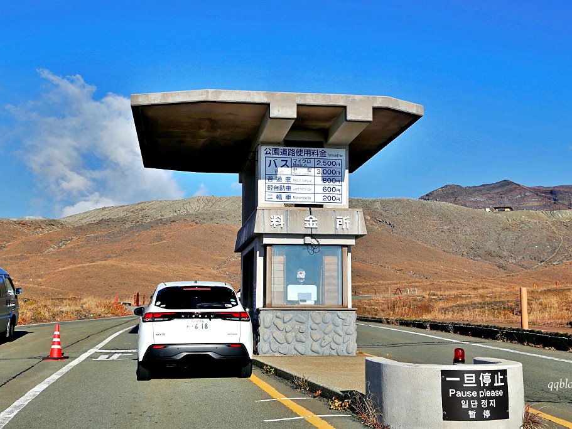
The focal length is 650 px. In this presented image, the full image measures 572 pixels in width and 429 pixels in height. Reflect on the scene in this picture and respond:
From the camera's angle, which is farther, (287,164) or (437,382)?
(287,164)

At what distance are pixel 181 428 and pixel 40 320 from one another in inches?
1052

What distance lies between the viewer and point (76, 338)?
20.6m

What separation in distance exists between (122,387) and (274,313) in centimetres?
517

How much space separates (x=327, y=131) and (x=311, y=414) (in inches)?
392

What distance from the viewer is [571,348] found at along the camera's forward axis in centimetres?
1567

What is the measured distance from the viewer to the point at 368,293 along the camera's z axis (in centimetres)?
7274

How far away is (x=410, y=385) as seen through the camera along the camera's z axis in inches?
240

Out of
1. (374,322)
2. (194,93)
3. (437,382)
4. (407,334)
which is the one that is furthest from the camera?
(374,322)

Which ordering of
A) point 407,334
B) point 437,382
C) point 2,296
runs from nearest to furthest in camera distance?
point 437,382 → point 2,296 → point 407,334

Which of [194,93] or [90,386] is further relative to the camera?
[194,93]

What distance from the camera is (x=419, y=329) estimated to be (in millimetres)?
24990

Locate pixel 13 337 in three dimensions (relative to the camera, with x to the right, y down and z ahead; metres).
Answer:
(-8.51, 3.84, 20.38)

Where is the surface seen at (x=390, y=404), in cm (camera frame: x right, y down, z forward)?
(102, 186, 634)

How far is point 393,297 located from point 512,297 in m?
14.3

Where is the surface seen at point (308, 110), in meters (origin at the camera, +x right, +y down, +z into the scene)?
(0.53, -2.42, 15.11)

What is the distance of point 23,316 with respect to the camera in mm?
31967

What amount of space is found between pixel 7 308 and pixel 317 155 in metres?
10.1

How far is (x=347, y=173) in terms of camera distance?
16.4 m

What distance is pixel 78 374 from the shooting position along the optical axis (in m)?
11.9

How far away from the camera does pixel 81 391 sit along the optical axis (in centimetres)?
987

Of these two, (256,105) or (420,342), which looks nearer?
(256,105)

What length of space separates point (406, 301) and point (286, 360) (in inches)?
1442
